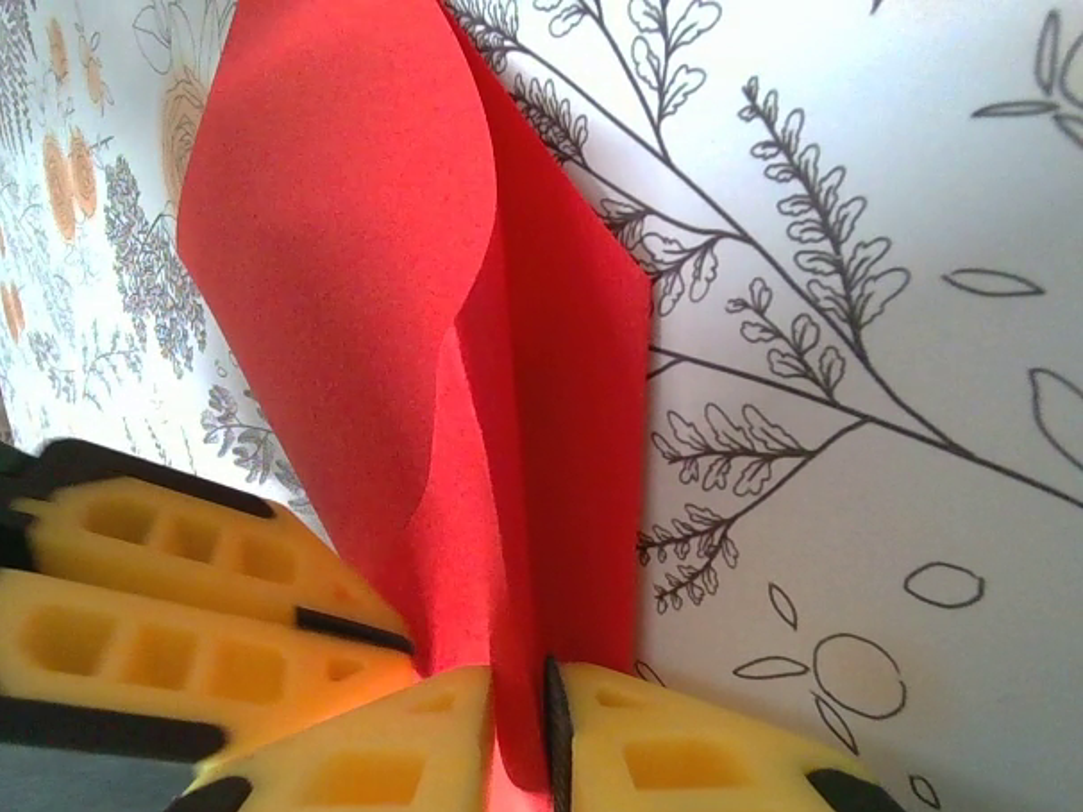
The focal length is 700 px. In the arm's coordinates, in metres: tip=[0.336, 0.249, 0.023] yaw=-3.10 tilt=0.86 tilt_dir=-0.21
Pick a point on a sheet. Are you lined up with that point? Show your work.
Sheet: pixel (351, 269)
Going straight down, the gripper lands at: (525, 694)
Gap right in the image ≈ -0.049 m
Gap up in the image ≈ 0.056 m
Image right, in the arm's axes = (cos(yaw), sin(yaw)) = (cos(-3.10), sin(-3.10)) = (-0.999, -0.042)
Image up, in the arm's axes = (-sin(yaw), cos(yaw)) = (0.042, -0.999)
Move = gap right × image right + gap up × image up = -0.049 × (-0.999, -0.042) + 0.056 × (0.042, -0.999) = (0.051, -0.054) m
Goal = tip + move = (0.336, 0.249) + (0.051, -0.054) = (0.387, 0.195) m
Length of the move = √(0.051² + (-0.054)²) = 0.074 m
Lined up (within 0.02 m)? 0.074 ≥ 0.02, so no
